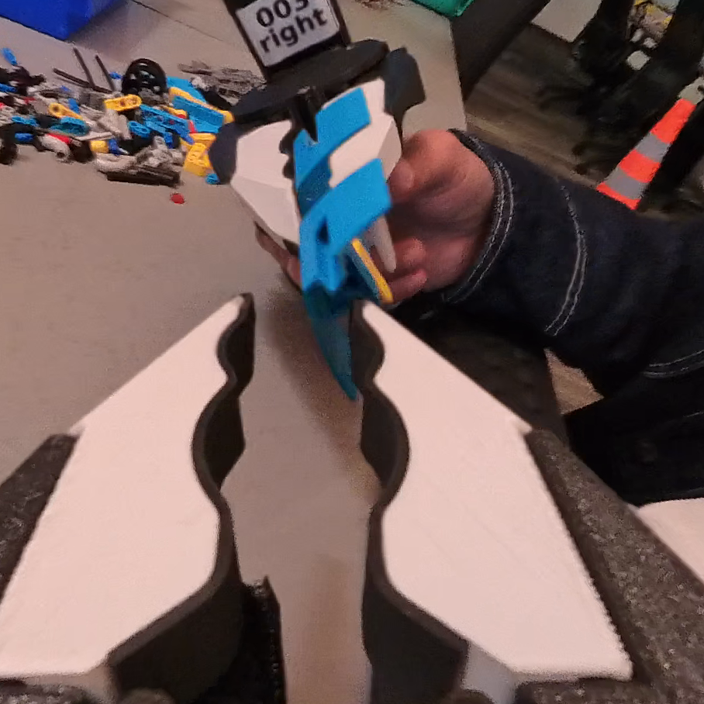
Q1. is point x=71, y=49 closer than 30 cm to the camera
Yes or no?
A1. No

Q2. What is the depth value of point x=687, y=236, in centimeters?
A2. 40.4

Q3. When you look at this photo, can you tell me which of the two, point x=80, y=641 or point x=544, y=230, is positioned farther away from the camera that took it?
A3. point x=544, y=230

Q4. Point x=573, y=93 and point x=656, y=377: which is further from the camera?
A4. point x=573, y=93

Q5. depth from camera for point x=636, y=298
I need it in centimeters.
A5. 37.5

